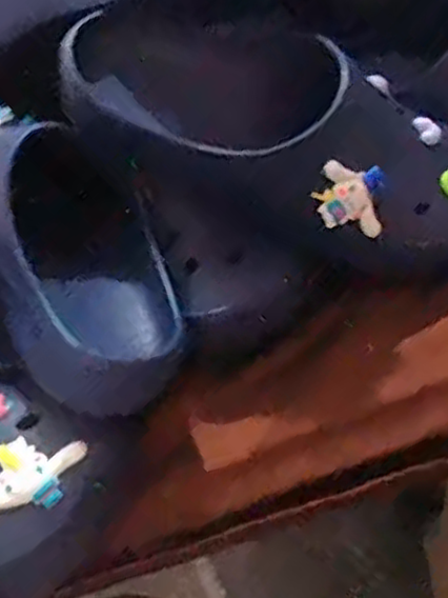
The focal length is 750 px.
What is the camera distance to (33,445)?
40.6 centimetres

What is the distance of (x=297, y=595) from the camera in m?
1.011

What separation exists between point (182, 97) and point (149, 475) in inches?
9.03

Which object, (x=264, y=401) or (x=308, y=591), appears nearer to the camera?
(x=264, y=401)

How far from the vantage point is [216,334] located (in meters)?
0.475

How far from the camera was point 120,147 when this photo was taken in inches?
17.54

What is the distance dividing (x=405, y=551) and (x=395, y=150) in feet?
2.262

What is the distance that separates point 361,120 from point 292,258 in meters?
0.094

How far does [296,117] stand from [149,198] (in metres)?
0.101

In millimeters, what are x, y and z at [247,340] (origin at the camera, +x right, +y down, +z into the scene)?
(15, 26, 477)

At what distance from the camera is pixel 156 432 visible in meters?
0.465

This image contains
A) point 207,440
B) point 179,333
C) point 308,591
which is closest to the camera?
point 179,333

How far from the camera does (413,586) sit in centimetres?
97.9

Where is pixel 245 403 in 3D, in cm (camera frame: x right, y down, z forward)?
(1.4, 6.5, 47.7)

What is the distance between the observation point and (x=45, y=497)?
15.50 inches

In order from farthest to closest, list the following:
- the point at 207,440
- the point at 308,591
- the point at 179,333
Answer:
the point at 308,591 > the point at 207,440 > the point at 179,333

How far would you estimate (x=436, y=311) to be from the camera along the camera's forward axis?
469 millimetres

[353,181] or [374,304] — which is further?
[374,304]

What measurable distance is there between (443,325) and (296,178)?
0.438 ft

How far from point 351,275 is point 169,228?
0.385 feet

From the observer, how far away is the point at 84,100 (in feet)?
1.394

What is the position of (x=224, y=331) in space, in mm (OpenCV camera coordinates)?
(1, 20, 476)

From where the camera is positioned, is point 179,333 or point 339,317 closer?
point 179,333
